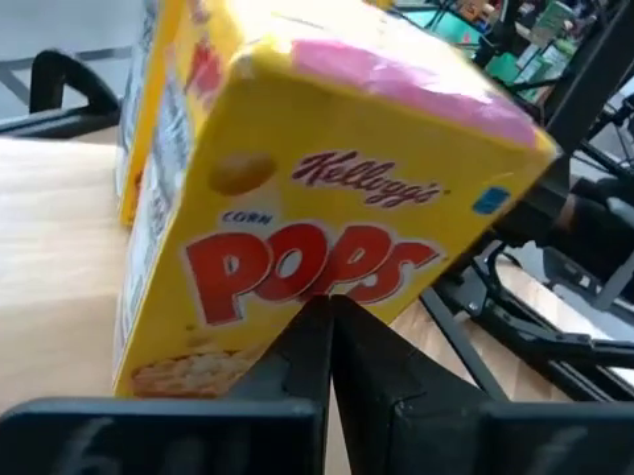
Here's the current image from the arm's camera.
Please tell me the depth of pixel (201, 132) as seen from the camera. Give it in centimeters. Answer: Its depth is about 7.1 centimeters.
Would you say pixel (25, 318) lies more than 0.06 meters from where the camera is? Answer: Yep.
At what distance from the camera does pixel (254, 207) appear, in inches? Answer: Somewhere near 3.3 inches.
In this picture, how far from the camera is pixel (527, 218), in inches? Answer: The camera is 16.9 inches from pixel (527, 218).
